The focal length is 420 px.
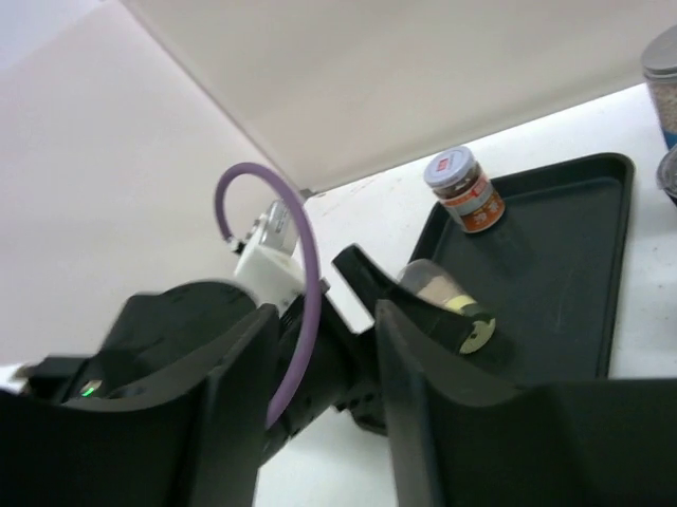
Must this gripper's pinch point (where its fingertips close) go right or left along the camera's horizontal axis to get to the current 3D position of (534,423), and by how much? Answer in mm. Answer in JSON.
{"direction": "right", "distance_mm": 20}

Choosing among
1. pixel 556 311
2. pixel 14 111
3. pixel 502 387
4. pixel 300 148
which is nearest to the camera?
pixel 502 387

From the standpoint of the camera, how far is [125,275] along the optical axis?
769 mm

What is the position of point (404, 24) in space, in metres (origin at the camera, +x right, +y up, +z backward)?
(0.093, 0.337, -0.597)

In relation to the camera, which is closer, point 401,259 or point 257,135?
point 401,259

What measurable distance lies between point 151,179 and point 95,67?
0.22 metres

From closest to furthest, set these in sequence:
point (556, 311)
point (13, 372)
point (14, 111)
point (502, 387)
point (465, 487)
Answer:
point (465, 487) → point (502, 387) → point (13, 372) → point (556, 311) → point (14, 111)

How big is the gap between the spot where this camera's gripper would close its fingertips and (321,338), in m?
0.12

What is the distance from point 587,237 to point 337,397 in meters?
0.30

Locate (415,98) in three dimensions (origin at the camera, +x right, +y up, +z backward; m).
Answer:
(0.125, 0.266, -0.695)

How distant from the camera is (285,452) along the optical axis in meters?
0.49

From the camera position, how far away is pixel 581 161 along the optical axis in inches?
17.88

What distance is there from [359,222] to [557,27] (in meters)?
0.40

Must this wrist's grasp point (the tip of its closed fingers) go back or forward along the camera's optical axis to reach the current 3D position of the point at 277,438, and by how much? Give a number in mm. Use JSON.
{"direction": "forward", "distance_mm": 84}

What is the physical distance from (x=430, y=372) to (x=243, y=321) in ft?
0.20

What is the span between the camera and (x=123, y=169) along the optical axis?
0.78m

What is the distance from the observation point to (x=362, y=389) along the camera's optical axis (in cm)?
27.5

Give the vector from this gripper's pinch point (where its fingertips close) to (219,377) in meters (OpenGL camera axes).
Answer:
(-0.019, -0.004, 0.068)

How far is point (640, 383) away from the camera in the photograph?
0.03 meters

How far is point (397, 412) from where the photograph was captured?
0.283ft

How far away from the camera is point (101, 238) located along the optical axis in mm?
746

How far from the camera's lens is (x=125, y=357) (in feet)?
0.60

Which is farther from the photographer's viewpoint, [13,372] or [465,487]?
[13,372]

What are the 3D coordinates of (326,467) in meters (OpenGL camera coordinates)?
(-0.015, -0.224, -0.439)

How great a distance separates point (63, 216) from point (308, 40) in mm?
513

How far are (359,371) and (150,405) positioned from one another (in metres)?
0.22
